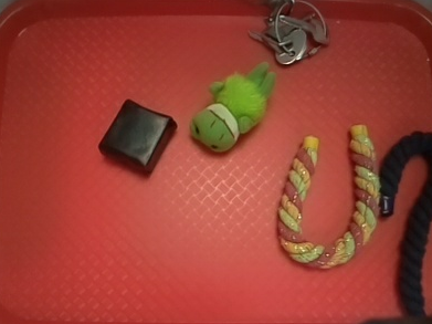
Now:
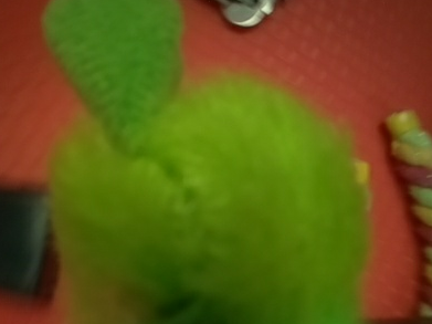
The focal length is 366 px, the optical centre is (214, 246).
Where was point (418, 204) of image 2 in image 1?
[357, 176]
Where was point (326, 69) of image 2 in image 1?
[324, 95]
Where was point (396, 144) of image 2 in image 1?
[352, 141]
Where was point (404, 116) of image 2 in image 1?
[360, 127]
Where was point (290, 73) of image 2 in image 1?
[303, 93]
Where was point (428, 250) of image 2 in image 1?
[358, 203]
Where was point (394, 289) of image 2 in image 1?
[334, 221]
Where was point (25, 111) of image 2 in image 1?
[165, 81]
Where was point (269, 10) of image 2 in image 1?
[299, 58]
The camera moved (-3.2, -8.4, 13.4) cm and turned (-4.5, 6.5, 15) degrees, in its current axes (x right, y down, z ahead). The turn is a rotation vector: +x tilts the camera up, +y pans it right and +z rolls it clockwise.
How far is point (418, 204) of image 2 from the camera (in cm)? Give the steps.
In image 1: (357, 176)
Lens distortion: too large to triangulate
Estimated depth ≈ 16.6 cm
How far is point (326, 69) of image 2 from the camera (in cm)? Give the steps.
In image 1: (324, 95)
Lens distortion: too large to triangulate
Estimated depth ≈ 16.6 cm
